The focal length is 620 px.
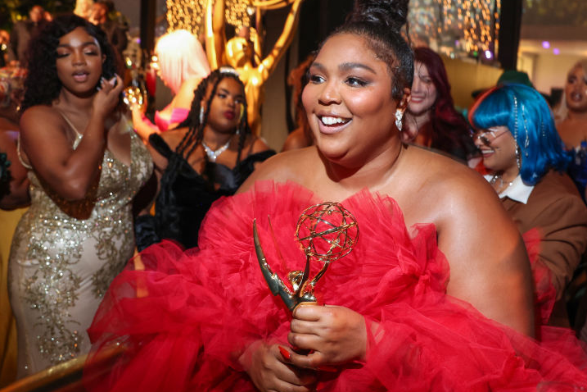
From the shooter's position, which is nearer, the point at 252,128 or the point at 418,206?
the point at 418,206

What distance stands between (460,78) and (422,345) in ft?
22.0

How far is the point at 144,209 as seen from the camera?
375 centimetres

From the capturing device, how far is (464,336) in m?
1.40

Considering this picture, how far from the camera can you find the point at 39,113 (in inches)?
122

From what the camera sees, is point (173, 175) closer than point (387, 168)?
No

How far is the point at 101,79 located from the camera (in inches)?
135

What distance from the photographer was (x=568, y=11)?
680 inches

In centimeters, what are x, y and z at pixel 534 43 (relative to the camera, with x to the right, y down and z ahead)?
(718, -455, 1805)

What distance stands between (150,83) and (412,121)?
21.0 ft

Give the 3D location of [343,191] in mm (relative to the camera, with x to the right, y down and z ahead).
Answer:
(146, -13, 1815)

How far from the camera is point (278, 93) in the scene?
6394mm

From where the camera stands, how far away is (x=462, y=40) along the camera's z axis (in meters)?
9.27

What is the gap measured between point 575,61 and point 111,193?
17.9 m

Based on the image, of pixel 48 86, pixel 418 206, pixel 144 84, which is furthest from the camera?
pixel 144 84

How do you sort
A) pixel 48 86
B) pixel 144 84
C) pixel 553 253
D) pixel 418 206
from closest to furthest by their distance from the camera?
pixel 418 206
pixel 553 253
pixel 48 86
pixel 144 84

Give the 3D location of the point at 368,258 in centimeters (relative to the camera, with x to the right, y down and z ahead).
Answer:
(19, 16, 154)

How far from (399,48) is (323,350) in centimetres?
87

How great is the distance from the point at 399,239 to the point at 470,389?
0.39 m

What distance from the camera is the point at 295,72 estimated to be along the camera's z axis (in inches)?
173

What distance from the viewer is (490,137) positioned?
2.91 meters

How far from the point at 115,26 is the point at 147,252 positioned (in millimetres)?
7731

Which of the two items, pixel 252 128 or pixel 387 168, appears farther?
pixel 252 128
